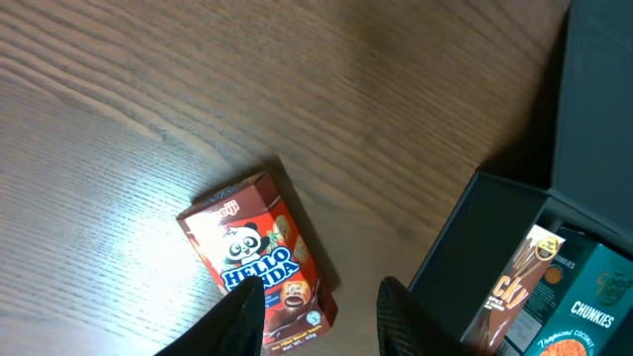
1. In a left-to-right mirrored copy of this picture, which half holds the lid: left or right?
Left.
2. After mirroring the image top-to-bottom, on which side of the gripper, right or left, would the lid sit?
Right.
